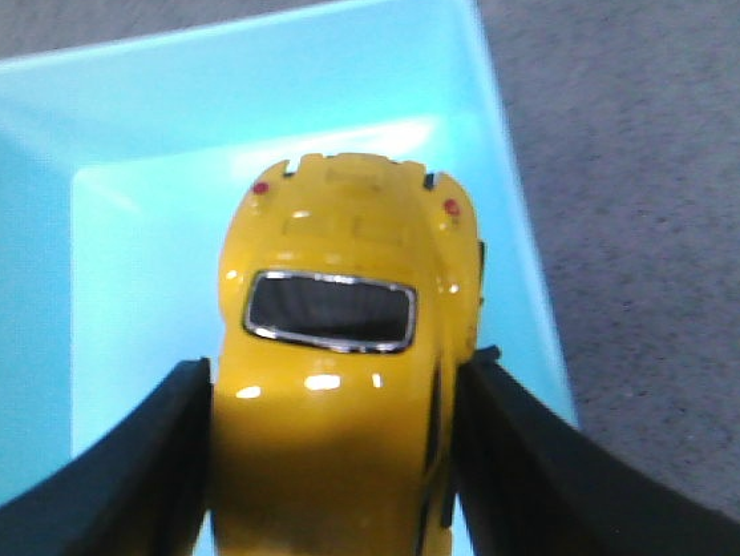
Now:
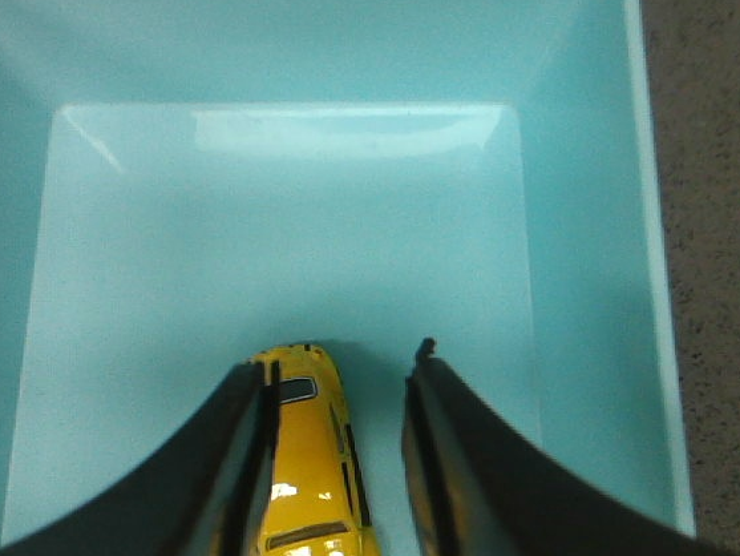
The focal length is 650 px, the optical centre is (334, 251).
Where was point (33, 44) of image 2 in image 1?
[46, 128]
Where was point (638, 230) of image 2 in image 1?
[500, 210]
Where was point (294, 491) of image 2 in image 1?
hidden
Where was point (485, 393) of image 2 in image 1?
hidden
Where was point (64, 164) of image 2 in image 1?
[85, 215]
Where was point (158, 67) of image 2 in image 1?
[144, 129]
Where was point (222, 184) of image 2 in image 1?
[210, 214]
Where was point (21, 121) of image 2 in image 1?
[46, 188]
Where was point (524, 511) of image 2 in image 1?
on the gripper
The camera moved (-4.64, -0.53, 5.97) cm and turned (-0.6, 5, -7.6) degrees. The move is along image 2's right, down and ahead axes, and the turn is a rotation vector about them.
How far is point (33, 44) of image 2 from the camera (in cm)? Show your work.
Same point in image 1: (46, 128)
Lens distortion: small
Corrected for the turn = (46, 128) rotated by (0.6, -5, 7.6) degrees = (-5, 73)
Disparity in x = -5 - 33 = -38 px
Pixels from centre = -5 - 334 = -339 px
Depth = (focal length * move right - pixels from centre * move ahead) / disparity = (650 * (-4.64) - (-339) * 5.97) / (-38) = (-3016 - (-2023.83)) / (-38) = -992.17 / (-38) = 26.1 cm
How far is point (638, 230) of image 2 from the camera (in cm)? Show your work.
Same point in image 1: (500, 210)
Lens distortion: small
Corrected for the turn = (500, 210) rotated by (0.6, -5, 7.6) degrees = (445, 222)
Disparity in x = 445 - 638 = -193 px
Pixels from centre = 445 - 334 = 111 px
Depth = (focal length * move right - pixels from centre * move ahead) / disparity = (650 * (-4.64) - 111 * 5.97) / (-193) = (-3016 - 662.67) / (-193) = -3678.67 / (-193) = 19.1 cm
